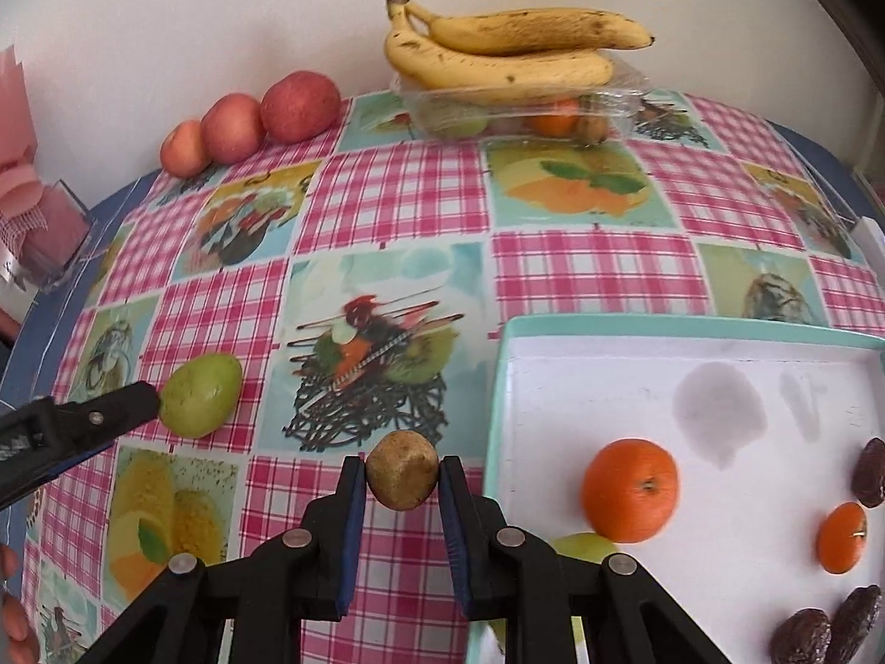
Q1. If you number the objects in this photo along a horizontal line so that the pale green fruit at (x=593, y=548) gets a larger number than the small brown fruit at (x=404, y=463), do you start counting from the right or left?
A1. Left

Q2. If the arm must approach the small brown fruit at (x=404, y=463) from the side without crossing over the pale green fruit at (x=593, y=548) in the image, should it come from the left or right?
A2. Left

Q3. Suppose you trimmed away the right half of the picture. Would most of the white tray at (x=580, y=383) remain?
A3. No

